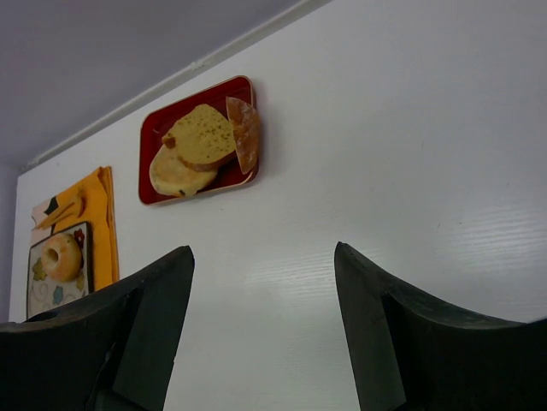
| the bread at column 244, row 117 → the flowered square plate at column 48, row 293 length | 22 inches |
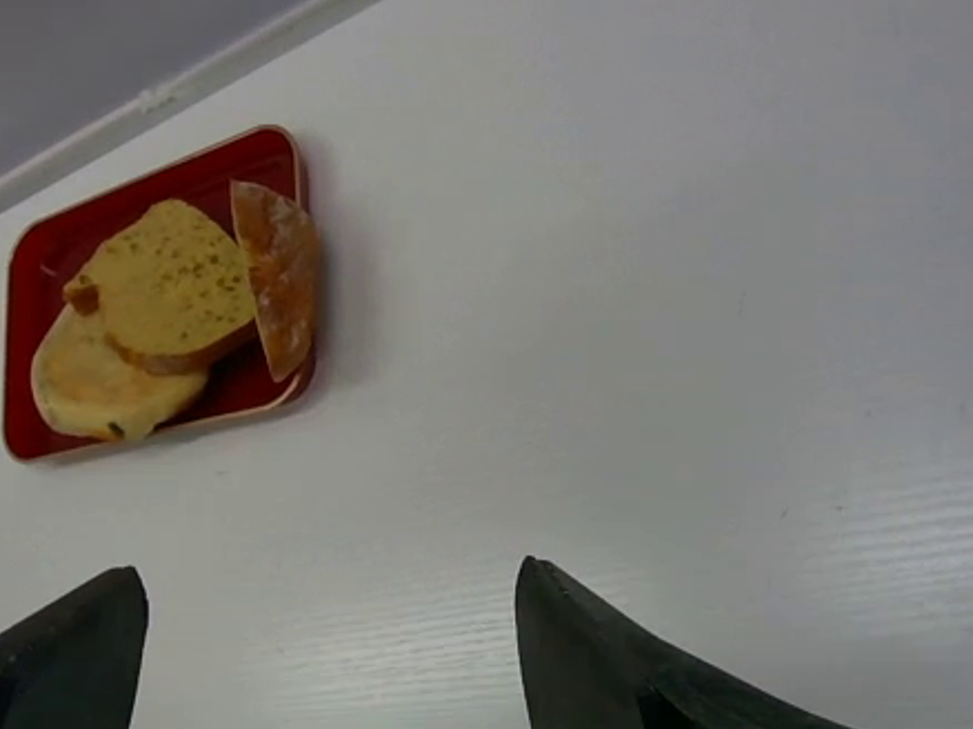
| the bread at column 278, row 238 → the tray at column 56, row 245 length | 9 inches |
